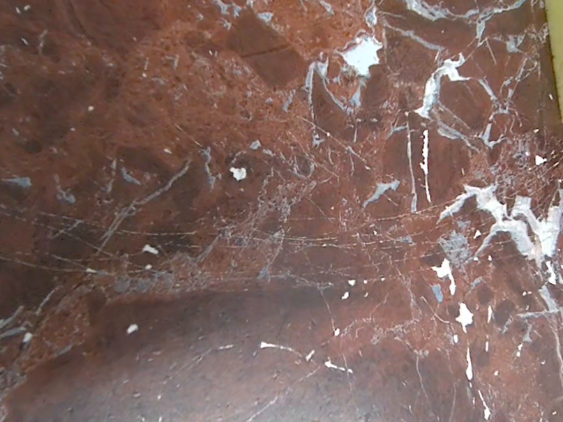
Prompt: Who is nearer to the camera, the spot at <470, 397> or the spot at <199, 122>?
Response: The spot at <199, 122>, by the look of it.

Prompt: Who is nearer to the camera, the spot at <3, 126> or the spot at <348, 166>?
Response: The spot at <3, 126>, by the look of it.

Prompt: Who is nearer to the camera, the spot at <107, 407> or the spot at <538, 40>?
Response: The spot at <107, 407>, by the look of it.

